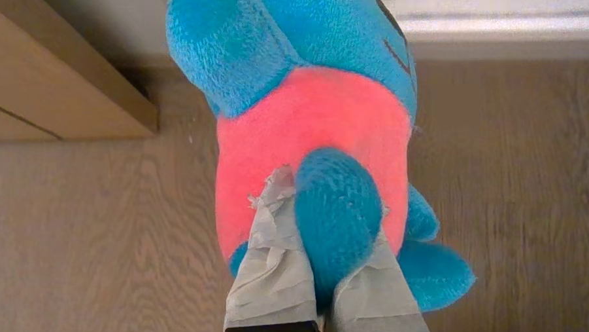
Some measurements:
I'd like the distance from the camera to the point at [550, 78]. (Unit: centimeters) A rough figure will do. 66 cm
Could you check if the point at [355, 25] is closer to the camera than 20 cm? yes
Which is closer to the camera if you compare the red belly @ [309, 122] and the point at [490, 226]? the red belly @ [309, 122]
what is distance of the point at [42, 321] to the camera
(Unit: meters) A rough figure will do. 0.61 m
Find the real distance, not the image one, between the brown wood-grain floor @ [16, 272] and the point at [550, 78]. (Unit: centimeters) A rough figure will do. 86 cm
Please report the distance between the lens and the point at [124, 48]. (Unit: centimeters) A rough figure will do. 59 cm
